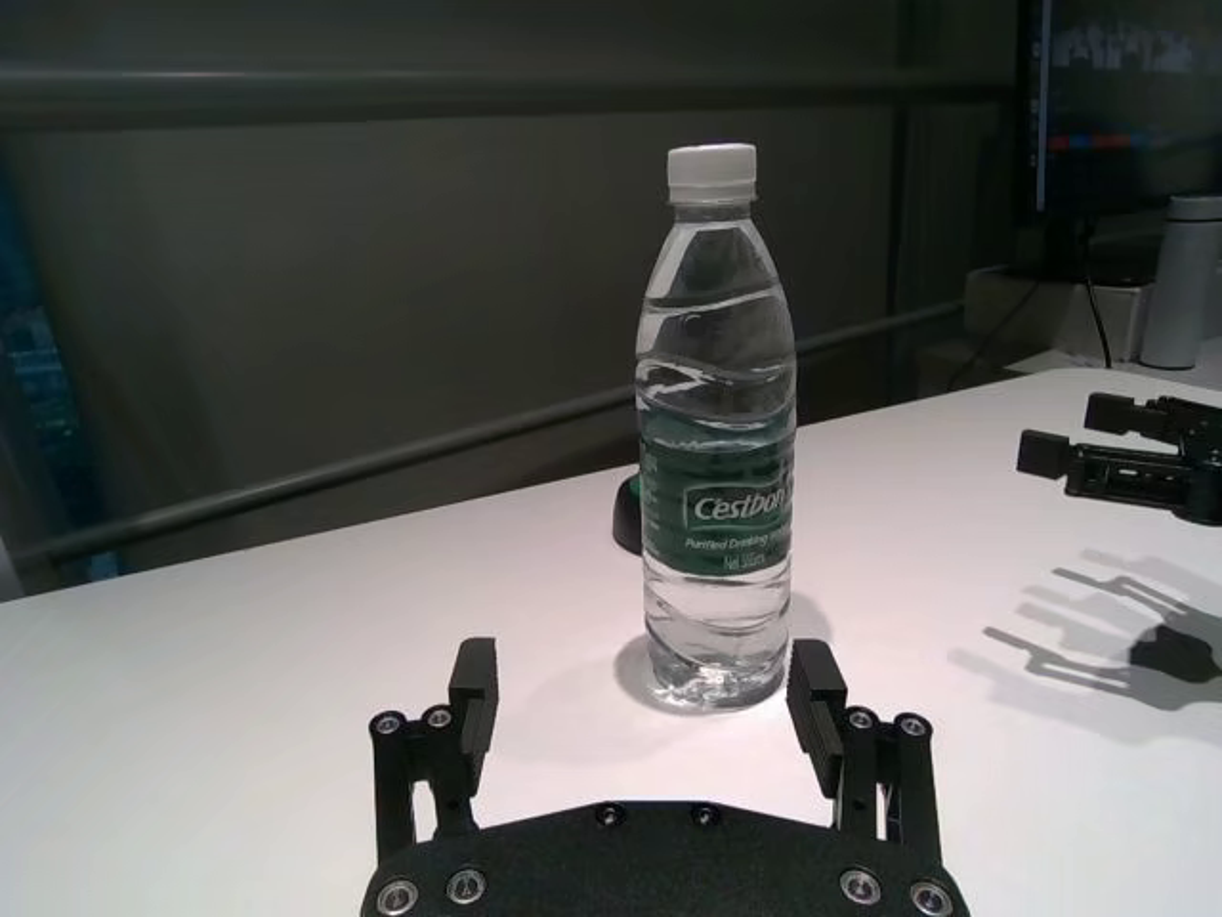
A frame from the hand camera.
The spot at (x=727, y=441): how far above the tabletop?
4.9in

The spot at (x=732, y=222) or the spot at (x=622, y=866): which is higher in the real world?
the spot at (x=732, y=222)

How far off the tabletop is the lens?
8.7in

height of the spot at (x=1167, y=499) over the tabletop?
3.5in

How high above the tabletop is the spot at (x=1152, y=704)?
0.0in

